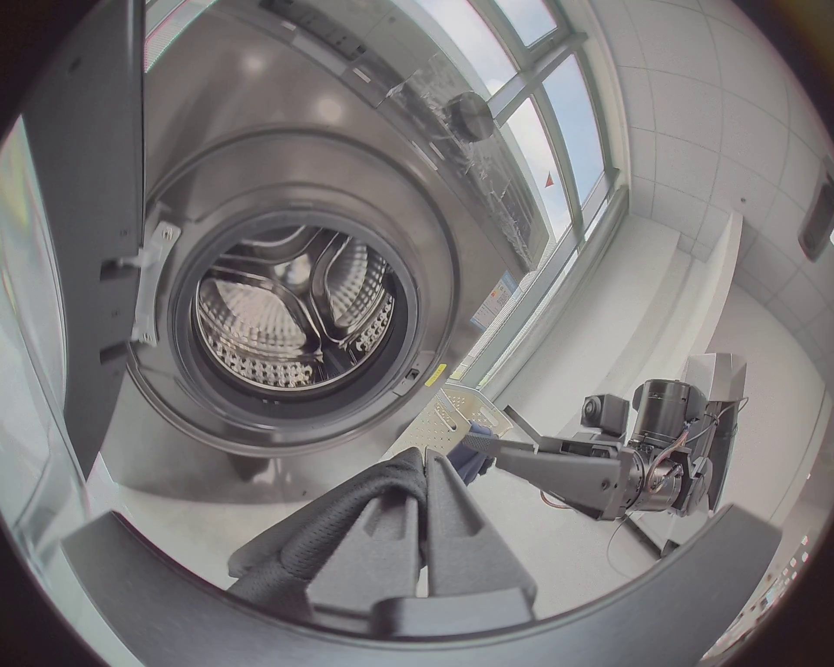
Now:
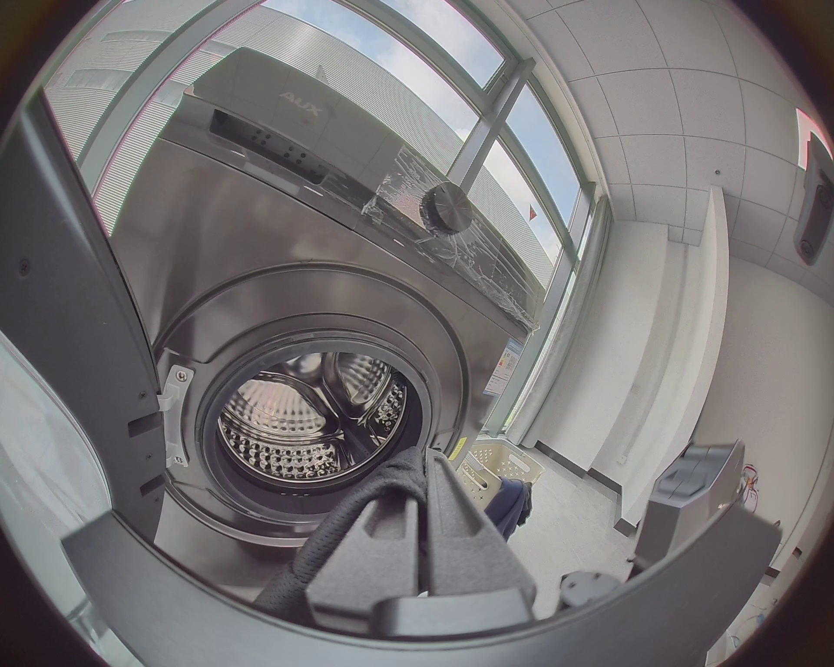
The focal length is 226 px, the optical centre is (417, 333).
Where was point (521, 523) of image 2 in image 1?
[482, 472]
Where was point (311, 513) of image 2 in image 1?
[279, 419]
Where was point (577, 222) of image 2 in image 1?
[591, 203]
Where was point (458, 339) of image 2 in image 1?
[457, 252]
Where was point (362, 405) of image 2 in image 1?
[346, 329]
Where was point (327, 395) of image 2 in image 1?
[311, 313]
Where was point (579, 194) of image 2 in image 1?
[600, 177]
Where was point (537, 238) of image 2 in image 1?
[546, 209]
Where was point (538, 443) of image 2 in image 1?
[508, 408]
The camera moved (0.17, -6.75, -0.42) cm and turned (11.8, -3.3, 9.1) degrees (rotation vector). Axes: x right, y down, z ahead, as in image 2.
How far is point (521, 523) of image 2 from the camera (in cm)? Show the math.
Same point in image 1: (482, 472)
Lens distortion: too large to triangulate
Estimated depth ≈ 60.6 cm
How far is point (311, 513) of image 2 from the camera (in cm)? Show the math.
Same point in image 1: (279, 419)
Lens distortion: too large to triangulate
Estimated depth ≈ 27.9 cm
